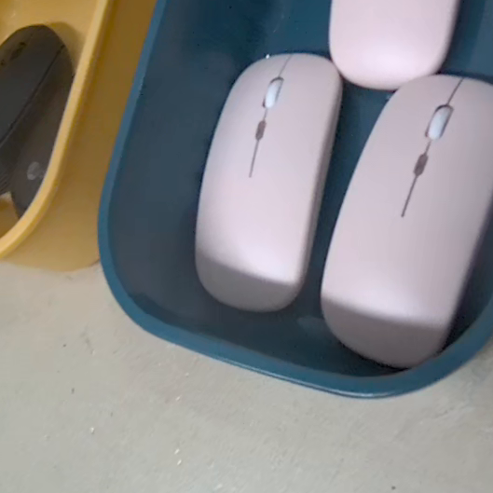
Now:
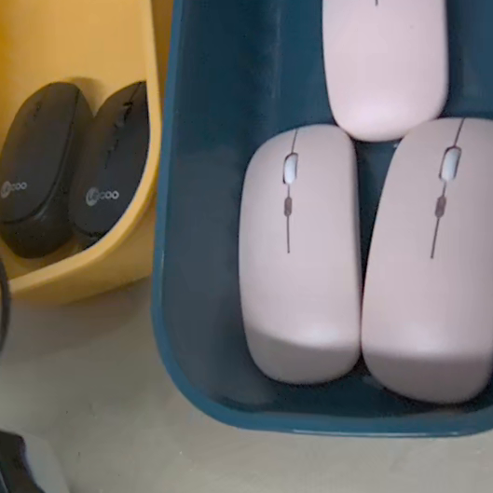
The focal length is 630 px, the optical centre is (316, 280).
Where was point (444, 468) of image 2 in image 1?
[453, 442]
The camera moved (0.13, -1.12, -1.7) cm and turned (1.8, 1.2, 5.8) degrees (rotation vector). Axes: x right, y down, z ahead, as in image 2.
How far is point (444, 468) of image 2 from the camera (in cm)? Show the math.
In image 1: (453, 442)
Lens distortion: small, but non-square pixels can throw off triangulation
Depth ≈ 25.8 cm
